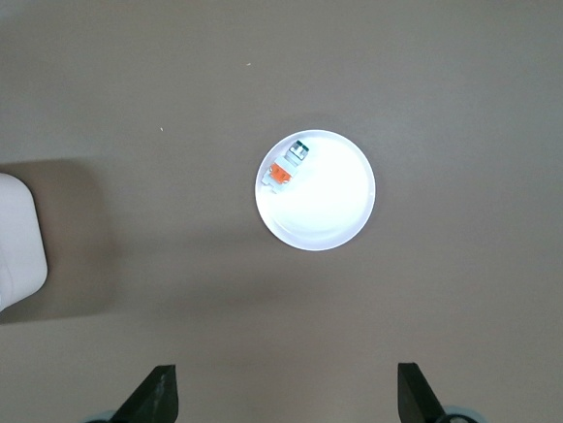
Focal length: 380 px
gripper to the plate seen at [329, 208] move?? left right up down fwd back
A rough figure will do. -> right by 0.04 m; up by 0.05 m; forward by 0.44 m
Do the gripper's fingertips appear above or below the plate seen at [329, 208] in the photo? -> below
